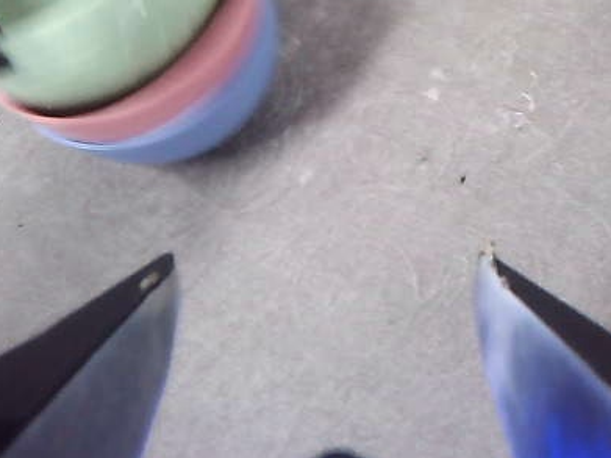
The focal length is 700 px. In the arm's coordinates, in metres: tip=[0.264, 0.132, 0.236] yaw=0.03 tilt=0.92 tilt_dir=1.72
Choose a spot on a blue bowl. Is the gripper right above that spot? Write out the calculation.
Blue bowl: pixel (225, 114)
Where the gripper would land: (394, 439)
Offset right in the image ≈ -0.066 m
Offset up in the image ≈ 0.126 m
Image right, in the arm's axes = (cos(yaw), sin(yaw)) = (cos(0.03), sin(0.03)) = (1.000, 0.030)
Image up, in the arm's axes = (-sin(yaw), cos(yaw)) = (-0.030, 1.000)
Move = offset right × image right + offset up × image up = -0.066 × (1.000, 0.030) + 0.126 × (-0.030, 1.000) = (-0.070, 0.124) m
Target = tip + move = (0.264, 0.132) + (-0.070, 0.124) = (0.194, 0.256) m
Length of the move = √((-0.070)² + 0.124²) = 0.142 m
Lined up (within 0.02 m)? 0.142 ≥ 0.02, so no
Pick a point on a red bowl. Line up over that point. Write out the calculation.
Red bowl: pixel (210, 58)
Where the gripper would land: (394, 439)
Offset right in the image ≈ -0.064 m
Offset up in the image ≈ 0.132 m
Image right, in the arm's axes = (cos(yaw), sin(yaw)) = (cos(0.03), sin(0.03)) = (1.000, 0.030)
Image up, in the arm's axes = (-sin(yaw), cos(yaw)) = (-0.030, 1.000)
Move = offset right × image right + offset up × image up = -0.064 × (1.000, 0.030) + 0.132 × (-0.030, 1.000) = (-0.068, 0.130) m
Target = tip + move = (0.264, 0.132) + (-0.068, 0.130) = (0.196, 0.262) m
Length of the move = √((-0.068)² + 0.130²) = 0.147 m
Lined up already (within 0.02 m)? 0.147 ≥ 0.02, so no
